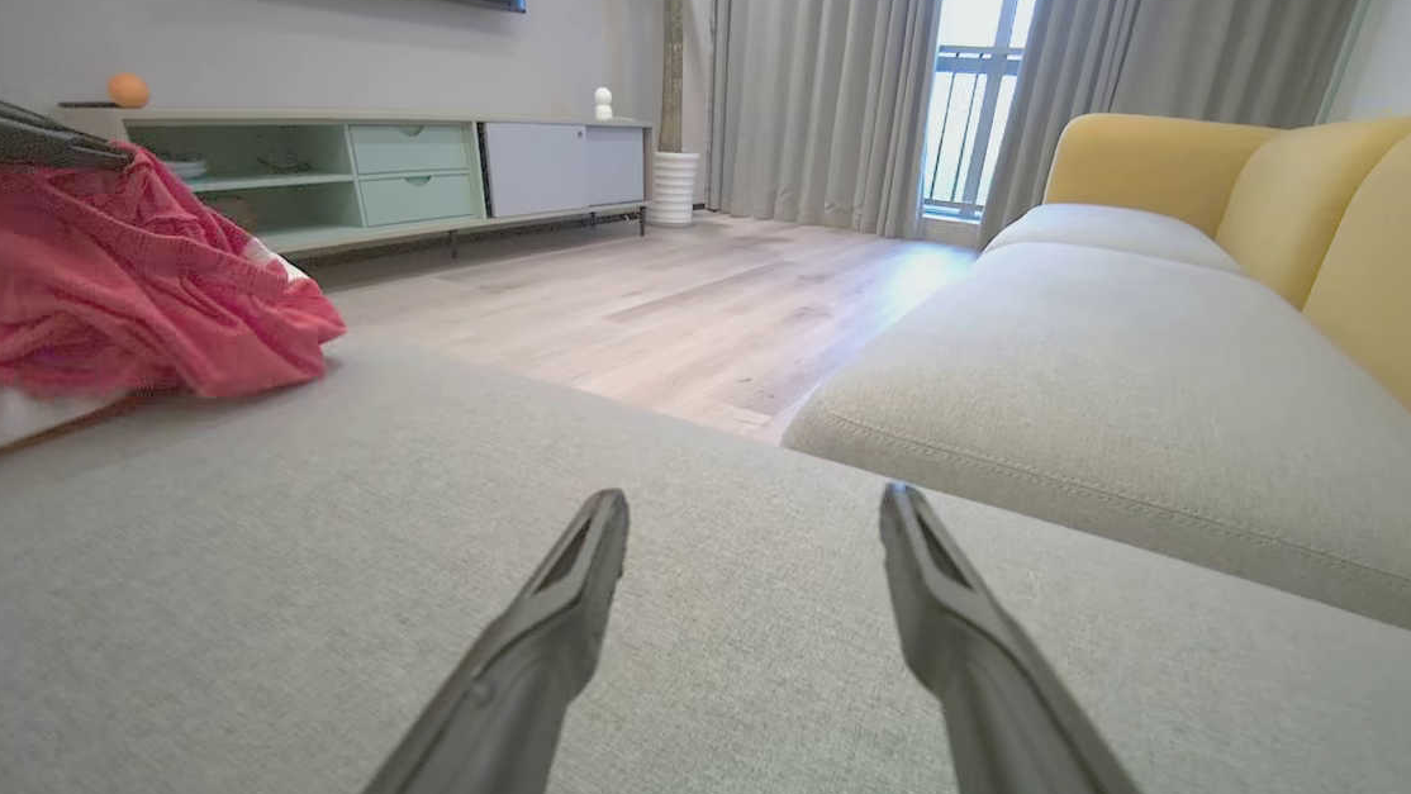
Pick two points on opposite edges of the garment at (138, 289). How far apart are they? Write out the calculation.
Real size ≈ 12.6 cm
Opposite edges: (138, 150), (138, 389)
Size in the image = 389 - 150 = 239 px
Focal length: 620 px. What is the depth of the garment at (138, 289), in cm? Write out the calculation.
Depth = focal length * real size / size in the image = 620 * 12.6 / 239 = 32.7 cm
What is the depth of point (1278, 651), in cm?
24.1
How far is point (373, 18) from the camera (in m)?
2.021
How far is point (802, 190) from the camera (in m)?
3.696
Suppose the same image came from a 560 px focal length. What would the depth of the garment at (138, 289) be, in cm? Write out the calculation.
Depth = focal length * real size / size in the image = 560 * 12.6 / 239 = 29.5 cm
